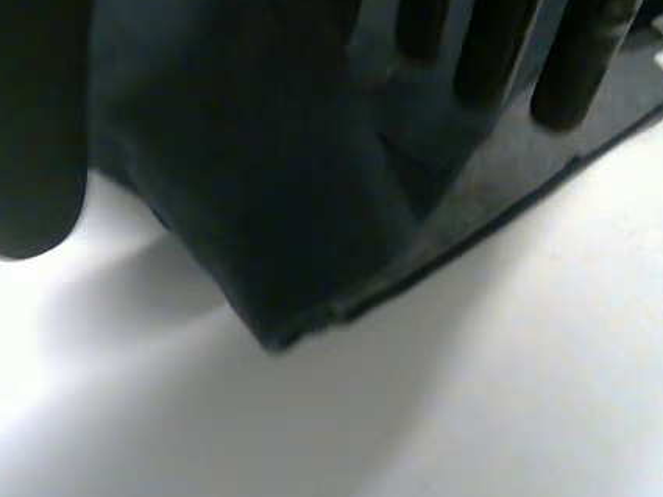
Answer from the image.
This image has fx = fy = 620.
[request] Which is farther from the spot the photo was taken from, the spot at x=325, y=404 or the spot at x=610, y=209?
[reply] spot at x=610, y=209
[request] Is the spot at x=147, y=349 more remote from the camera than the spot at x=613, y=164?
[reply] no
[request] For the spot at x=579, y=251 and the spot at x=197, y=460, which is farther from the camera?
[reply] spot at x=579, y=251
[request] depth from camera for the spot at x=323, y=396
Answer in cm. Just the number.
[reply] 15.3
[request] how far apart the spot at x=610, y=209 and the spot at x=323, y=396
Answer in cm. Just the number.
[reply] 13.0
